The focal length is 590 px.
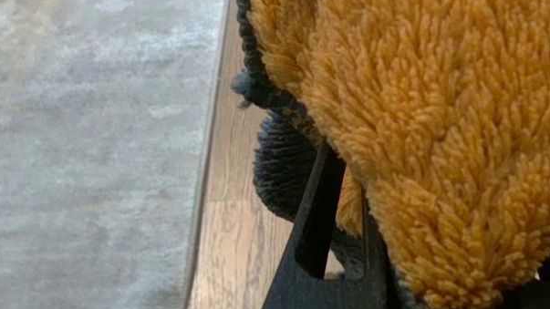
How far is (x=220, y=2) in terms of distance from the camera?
4.560 feet

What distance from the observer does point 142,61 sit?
52.04 inches

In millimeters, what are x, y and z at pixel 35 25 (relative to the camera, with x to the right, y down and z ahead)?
(-537, -297, 1424)

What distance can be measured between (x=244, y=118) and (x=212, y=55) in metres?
0.188

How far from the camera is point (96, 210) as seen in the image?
114.8 centimetres

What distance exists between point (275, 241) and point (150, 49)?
1.793 ft

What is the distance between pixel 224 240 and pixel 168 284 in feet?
0.385

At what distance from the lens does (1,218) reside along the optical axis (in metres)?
1.172

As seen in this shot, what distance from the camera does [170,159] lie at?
1.180 m

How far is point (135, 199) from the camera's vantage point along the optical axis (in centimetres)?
114.6

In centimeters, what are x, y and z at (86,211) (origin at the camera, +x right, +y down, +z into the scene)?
(-33.7, 10.0, 114.9)

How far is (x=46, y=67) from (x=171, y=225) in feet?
1.646

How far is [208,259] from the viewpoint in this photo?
1.067 meters

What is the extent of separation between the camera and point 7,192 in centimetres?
119.8

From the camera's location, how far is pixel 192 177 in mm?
1152

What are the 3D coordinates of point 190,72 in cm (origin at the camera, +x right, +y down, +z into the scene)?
(-17.6, -17.8, 128.7)

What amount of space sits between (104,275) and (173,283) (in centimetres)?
12.4
